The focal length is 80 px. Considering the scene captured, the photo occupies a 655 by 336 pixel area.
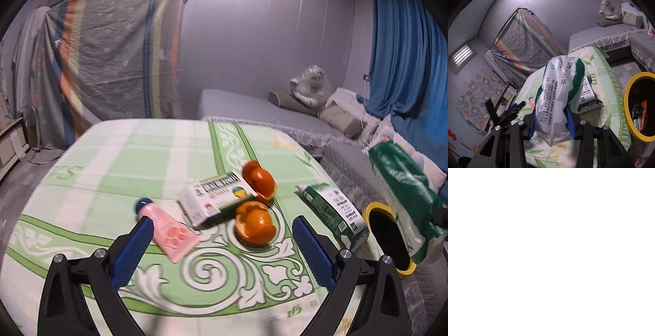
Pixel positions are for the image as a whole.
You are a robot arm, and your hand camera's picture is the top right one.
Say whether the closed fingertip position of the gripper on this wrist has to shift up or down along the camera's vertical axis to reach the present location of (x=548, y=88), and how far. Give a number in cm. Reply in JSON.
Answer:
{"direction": "up", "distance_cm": 3.5}

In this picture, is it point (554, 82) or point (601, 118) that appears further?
point (601, 118)

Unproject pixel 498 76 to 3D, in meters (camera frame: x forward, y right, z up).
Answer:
(2.285, -1.823, 0.396)

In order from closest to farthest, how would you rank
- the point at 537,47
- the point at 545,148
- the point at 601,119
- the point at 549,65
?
the point at 549,65
the point at 601,119
the point at 545,148
the point at 537,47

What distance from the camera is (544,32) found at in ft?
3.99

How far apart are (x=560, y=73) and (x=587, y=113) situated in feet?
0.57

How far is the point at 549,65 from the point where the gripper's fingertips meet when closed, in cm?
7.5

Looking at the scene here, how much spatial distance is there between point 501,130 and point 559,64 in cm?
12.2

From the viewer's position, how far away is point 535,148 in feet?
0.75

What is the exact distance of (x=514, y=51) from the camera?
1.56 m

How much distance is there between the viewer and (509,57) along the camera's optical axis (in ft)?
5.56

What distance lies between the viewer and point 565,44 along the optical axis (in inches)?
70.03

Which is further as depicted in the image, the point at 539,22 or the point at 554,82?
the point at 539,22

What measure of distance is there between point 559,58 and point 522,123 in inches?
4.47

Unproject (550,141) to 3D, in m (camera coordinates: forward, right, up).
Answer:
(0.093, -0.001, -0.075)

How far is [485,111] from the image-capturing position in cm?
160.2

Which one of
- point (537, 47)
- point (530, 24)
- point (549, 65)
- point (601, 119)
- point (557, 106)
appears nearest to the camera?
point (557, 106)

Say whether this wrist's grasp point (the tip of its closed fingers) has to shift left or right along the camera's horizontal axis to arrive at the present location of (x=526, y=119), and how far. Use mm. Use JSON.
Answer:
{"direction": "left", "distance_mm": 31}

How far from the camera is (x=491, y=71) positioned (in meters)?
2.09

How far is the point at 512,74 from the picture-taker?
84.39 inches

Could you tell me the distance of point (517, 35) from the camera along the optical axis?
49.24 inches

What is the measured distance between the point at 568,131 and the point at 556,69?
94mm

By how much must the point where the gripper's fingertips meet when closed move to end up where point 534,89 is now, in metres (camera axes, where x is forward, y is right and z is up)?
(0.439, -0.124, 0.026)

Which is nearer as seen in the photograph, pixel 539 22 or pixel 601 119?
pixel 601 119

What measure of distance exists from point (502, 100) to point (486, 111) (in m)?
0.64

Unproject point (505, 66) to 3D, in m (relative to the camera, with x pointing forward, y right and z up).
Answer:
(1.928, -1.307, 0.617)

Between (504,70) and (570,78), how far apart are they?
2.47m
